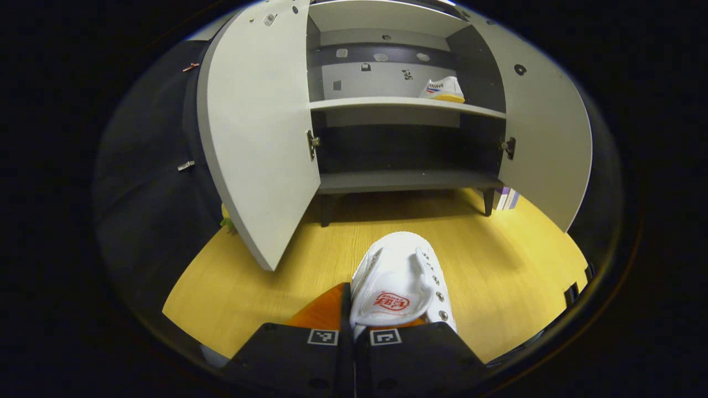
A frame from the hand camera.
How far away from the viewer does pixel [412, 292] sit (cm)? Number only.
10.7
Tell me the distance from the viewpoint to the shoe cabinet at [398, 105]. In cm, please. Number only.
29.1
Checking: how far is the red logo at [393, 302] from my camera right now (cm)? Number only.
9.9
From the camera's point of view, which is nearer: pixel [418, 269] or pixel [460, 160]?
pixel [418, 269]
